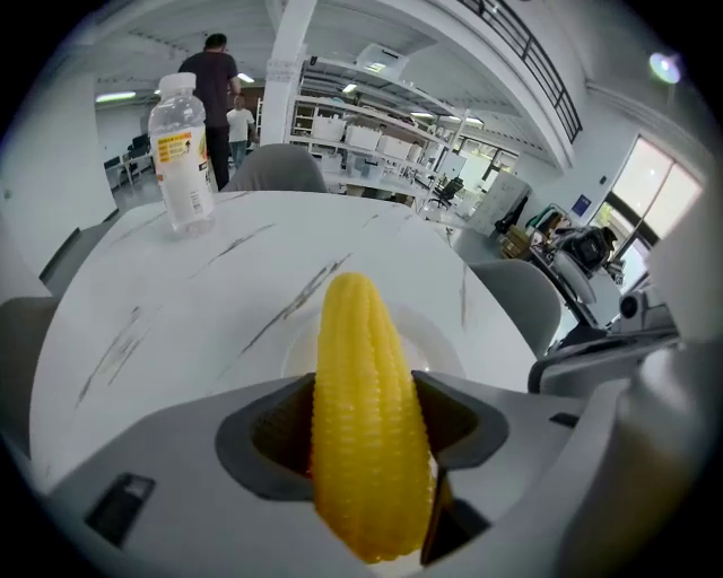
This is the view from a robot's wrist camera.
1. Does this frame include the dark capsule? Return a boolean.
False
2. Let me know the depth of the plate. (Unit: mm) Leave out the unit.
165
3. Give a pixel on a corn cob, and its distance along the optical axis in mm.
<368, 429>, 63 mm
4. What's the spatial distance between the surface at <391, 331> and the surface at <360, 347>? (Unit: mm) Leave out the unit.
24
